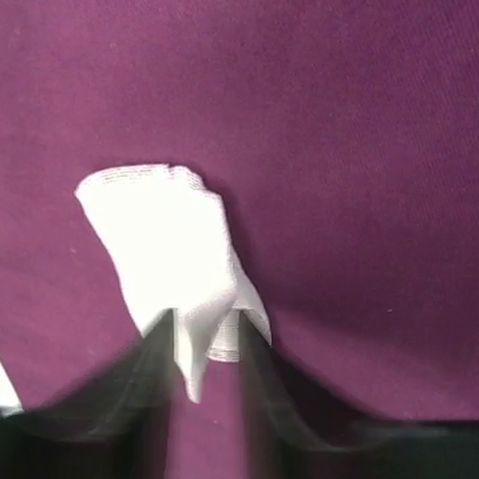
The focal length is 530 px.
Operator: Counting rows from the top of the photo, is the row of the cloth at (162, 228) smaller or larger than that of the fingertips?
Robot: smaller
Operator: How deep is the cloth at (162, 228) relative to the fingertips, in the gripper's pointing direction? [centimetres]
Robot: 2.2 cm
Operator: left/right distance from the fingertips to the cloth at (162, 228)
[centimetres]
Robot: 1.2 cm to the left
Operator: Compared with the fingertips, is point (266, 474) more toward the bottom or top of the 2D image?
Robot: bottom
